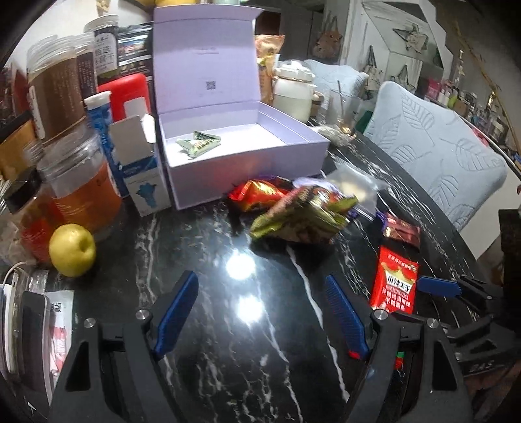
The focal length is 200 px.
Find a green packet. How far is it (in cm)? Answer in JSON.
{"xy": [310, 215], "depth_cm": 16.1}
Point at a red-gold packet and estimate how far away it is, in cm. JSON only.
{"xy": [397, 273], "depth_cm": 17.2}
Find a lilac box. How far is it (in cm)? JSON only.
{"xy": [205, 58], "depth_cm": 29.4}
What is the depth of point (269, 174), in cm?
25.5
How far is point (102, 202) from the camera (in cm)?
16.5
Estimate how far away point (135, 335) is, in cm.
5.7
